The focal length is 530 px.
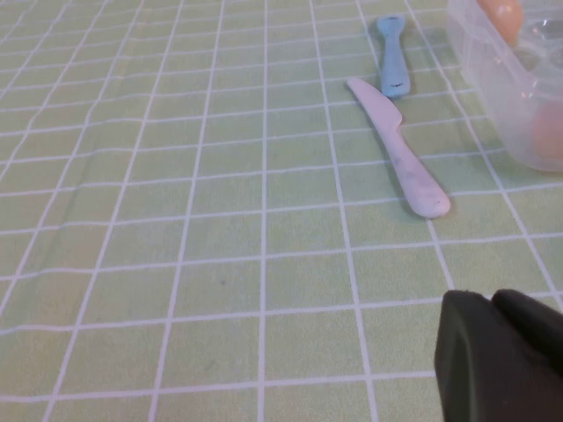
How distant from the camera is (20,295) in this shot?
0.28m

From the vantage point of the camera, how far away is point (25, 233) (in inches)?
12.60

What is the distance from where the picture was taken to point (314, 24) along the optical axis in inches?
19.59

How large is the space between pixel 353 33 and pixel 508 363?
0.43 m

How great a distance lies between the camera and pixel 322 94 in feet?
1.32

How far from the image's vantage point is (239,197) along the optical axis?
12.80 inches

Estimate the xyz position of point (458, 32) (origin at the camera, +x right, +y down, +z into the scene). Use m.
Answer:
(0.127, -0.133, 0.391)

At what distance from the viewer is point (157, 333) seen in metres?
0.26

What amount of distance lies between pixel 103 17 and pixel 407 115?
13.93 inches

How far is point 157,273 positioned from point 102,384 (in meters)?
0.07

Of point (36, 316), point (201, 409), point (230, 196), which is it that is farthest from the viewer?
point (230, 196)

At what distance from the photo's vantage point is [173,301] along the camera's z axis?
10.66 inches

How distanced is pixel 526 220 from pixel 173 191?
20.5cm

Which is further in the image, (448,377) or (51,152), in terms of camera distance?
(51,152)

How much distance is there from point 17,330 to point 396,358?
7.23 inches

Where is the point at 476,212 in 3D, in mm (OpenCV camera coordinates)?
(106, -2, 295)

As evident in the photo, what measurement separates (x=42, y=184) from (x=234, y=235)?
144 mm

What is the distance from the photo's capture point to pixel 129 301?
27.3cm

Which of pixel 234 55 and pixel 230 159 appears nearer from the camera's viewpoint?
pixel 230 159

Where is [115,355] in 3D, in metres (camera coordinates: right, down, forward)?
(-0.078, 0.065, 0.250)

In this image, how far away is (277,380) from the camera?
0.765 feet

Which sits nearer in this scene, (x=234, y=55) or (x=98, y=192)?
(x=98, y=192)

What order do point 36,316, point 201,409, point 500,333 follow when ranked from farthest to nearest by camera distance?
point 36,316 > point 201,409 > point 500,333
